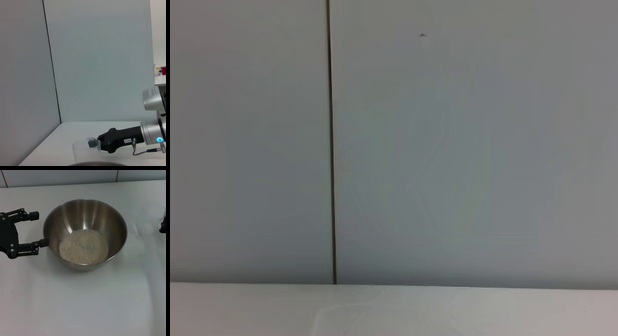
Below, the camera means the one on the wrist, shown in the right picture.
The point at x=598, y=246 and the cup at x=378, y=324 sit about 20.6 cm from each other.
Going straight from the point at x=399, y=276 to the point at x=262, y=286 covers 12.0 cm.
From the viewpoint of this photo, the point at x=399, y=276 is 41.2 cm away.
